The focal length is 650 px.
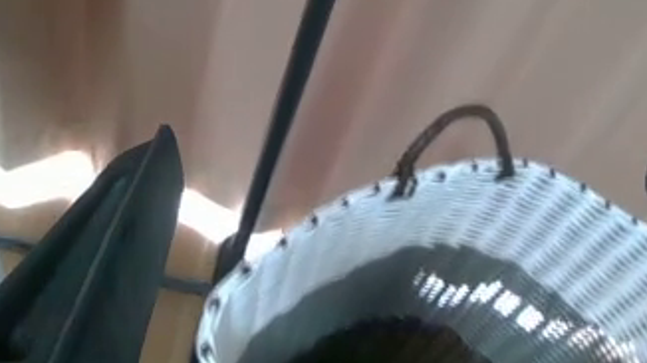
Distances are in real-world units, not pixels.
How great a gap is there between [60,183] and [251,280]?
0.60 m

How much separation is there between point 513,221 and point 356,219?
0.668ft

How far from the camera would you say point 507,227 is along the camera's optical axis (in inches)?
26.29

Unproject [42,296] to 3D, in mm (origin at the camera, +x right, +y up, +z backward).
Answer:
(-55, -23, -131)

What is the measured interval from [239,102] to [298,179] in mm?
155

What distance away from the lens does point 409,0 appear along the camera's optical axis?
0.75 meters

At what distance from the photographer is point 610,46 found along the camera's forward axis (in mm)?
694

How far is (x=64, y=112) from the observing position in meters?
0.92

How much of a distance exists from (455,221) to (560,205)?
0.350ft

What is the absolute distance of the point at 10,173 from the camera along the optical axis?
92.4 cm

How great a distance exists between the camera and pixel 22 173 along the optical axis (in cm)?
93.4

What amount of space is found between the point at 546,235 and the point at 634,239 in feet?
0.28

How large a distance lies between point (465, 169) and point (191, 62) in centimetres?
43.7

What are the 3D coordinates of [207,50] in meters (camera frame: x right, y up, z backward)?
(-0.147, 0.169, -0.848)

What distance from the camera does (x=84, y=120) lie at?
929mm

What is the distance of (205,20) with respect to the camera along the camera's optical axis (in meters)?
0.81

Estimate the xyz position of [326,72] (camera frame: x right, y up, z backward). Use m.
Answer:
(0.007, 0.144, -0.857)

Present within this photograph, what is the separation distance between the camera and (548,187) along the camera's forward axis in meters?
0.62
